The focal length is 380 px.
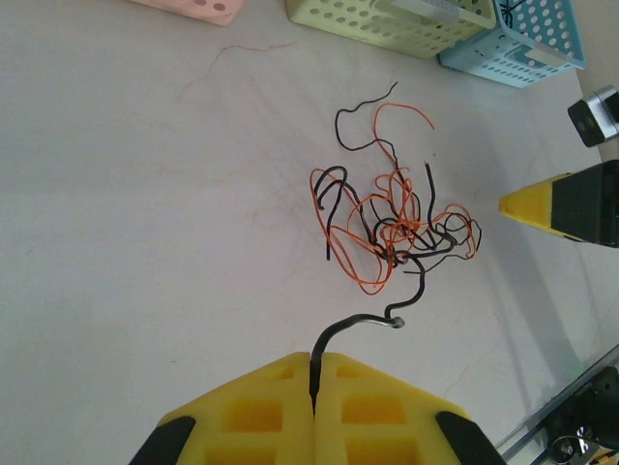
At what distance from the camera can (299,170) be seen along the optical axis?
1.046ft

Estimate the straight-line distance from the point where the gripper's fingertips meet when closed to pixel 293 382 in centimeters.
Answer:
1.8

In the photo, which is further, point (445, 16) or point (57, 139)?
point (445, 16)

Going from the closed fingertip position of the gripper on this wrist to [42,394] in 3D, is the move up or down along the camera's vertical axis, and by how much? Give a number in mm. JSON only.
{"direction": "down", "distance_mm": 52}

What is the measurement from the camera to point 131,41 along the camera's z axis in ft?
0.861

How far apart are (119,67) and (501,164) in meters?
0.449

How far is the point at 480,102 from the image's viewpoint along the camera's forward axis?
49.5cm

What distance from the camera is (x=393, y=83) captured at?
40.5cm

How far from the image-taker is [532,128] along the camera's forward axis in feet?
1.837

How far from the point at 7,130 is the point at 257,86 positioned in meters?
0.173

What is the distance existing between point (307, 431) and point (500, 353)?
1.400ft

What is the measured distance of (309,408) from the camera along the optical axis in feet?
0.223

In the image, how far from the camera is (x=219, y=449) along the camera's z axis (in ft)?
0.194

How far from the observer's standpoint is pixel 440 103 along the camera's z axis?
17.56 inches

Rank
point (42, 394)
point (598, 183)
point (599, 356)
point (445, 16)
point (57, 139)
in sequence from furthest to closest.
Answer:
1. point (599, 356)
2. point (445, 16)
3. point (598, 183)
4. point (57, 139)
5. point (42, 394)

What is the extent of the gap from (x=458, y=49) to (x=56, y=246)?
1.424 feet

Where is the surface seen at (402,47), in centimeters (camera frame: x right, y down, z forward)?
(10.0, -19.9, 40.8)

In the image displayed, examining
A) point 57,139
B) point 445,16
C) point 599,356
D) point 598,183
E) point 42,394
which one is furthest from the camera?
point 599,356

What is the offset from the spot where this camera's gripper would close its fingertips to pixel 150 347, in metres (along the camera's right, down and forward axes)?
(-0.100, 0.036, 0.140)

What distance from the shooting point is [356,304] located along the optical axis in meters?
0.324

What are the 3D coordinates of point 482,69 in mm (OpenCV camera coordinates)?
(215, -203, 471)

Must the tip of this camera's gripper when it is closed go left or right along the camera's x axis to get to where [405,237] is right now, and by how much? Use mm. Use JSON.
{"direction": "right", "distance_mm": 91}

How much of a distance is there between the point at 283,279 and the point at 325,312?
1.79 inches

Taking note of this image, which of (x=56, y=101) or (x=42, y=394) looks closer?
(x=42, y=394)

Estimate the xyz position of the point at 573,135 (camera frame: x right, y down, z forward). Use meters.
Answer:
(0.444, -0.163, 0.635)

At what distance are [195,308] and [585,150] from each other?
2.332ft

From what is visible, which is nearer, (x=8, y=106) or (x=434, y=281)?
(x=8, y=106)
